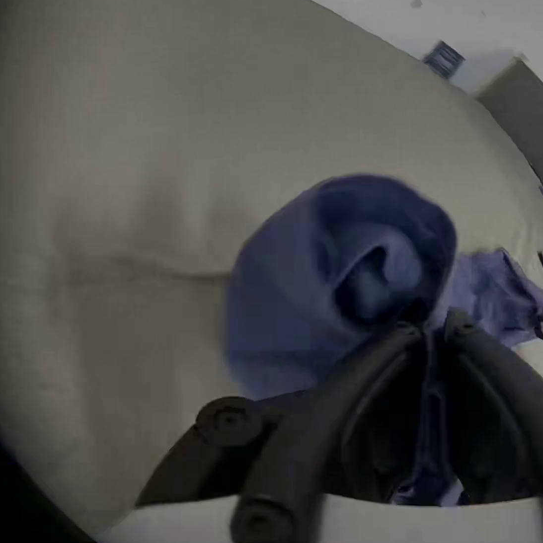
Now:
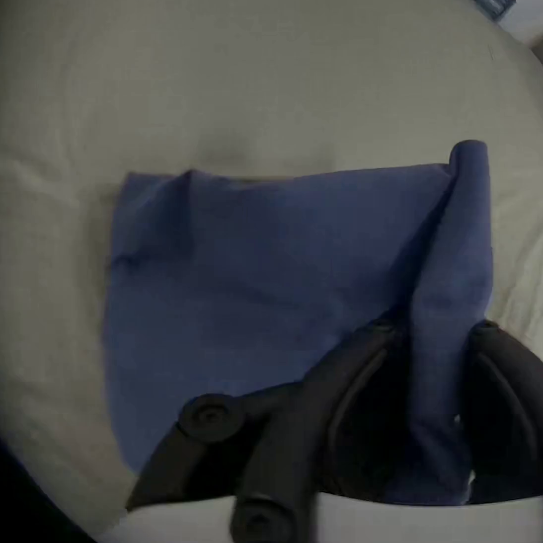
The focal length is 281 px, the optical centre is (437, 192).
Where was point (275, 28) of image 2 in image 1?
[309, 130]
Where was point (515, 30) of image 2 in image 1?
[465, 85]
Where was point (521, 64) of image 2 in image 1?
[473, 119]
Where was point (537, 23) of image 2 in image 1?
[483, 74]
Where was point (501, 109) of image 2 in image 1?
[465, 167]
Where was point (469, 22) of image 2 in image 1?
[429, 89]
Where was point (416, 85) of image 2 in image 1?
[407, 163]
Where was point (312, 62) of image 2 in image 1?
[342, 157]
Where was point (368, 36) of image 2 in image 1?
[368, 126]
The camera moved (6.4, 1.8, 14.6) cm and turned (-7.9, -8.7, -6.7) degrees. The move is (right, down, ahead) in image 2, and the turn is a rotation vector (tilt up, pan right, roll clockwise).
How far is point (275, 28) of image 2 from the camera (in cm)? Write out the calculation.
Match in image 1: (309, 130)
Lens distortion: too large to triangulate
Estimated depth: about 24.4 cm
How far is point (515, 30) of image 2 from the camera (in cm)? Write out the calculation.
Match in image 1: (465, 85)
Lens distortion: too large to triangulate
Estimated depth: about 110.3 cm
